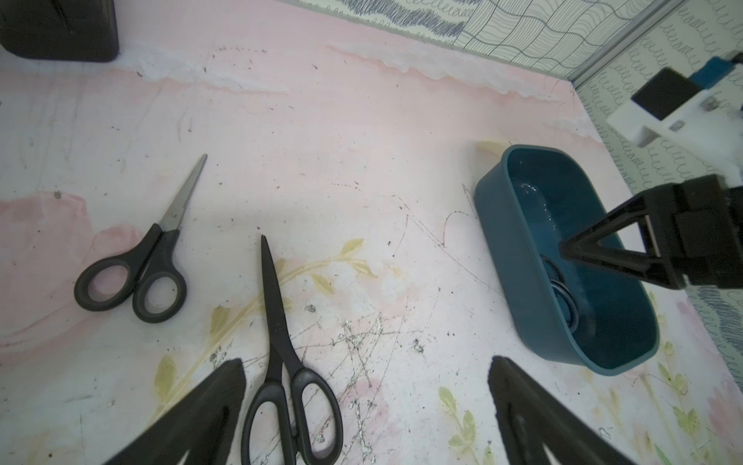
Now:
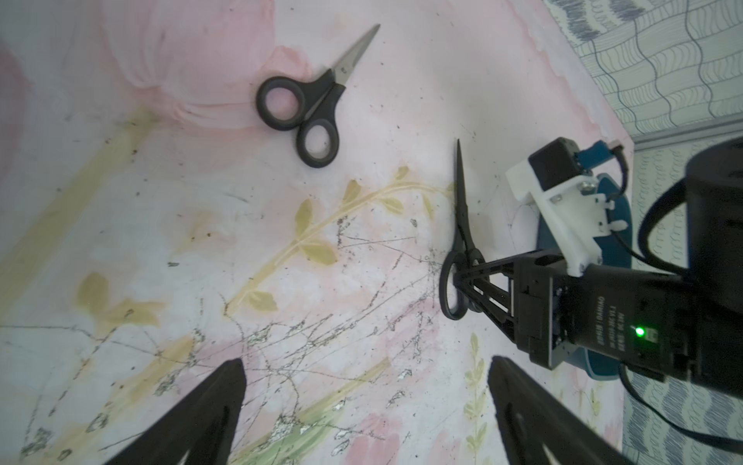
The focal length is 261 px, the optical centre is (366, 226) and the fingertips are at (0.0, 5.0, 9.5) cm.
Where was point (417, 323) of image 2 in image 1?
[354, 415]
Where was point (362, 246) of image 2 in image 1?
[249, 368]
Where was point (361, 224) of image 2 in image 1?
[241, 346]
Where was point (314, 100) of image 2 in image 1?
[142, 261]
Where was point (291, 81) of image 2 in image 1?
[110, 259]
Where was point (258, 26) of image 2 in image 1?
[71, 228]
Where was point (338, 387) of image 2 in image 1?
out of view
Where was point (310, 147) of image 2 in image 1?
[156, 303]
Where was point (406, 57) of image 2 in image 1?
[248, 163]
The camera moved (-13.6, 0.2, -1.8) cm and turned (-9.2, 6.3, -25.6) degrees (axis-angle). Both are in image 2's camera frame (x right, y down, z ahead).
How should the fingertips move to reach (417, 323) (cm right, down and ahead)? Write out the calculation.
In image 1: (354, 415)
Lens distortion: small
Without the rotation = (354, 415) rotated by (9.2, -6.3, 25.6) degrees = (261, 335)
Shift in x = 261 - 417 = -156 px
Pixels from centre = 261 - 366 = -105 px
Depth = (focal length × move right - pixels from centre × move ahead) / shift = (261 × (-13.6) - (-105) × (-1.8)) / (-156) = (-3549.6 - 189) / (-156) = -3738.6 / (-156) = 24.0 cm
Right of the camera ≈ 4.7 cm
Down from the camera ≈ 8.3 cm
Offset = (right, down, depth) - fingertips = (4.7, 8.3, 24.0) - (0.0, 5.0, 9.5) = (4.7, 3.3, 14.5) cm
Between the fingers? no
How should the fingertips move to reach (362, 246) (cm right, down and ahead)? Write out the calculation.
In image 1: (249, 368)
Lens distortion: small
Without the rotation = (249, 368) rotated by (9.2, -6.3, 25.6) degrees = (179, 257)
Shift in x = 179 - 362 = -183 px
Pixels from centre = 179 - 366 = -187 px
Depth = (focal length × move right - pixels from centre × move ahead) / shift = (261 × (-13.6) - (-187) × (-1.8)) / (-183) = (-3549.6 - 336.6) / (-183) = -3886.2 / (-183) = 21.2 cm
Right of the camera ≈ -0.4 cm
Down from the camera ≈ 1.5 cm
Offset = (right, down, depth) - fingertips = (-0.4, 1.5, 21.2) - (0.0, 5.0, 9.5) = (-0.4, -3.5, 11.7) cm
Between the fingers? no
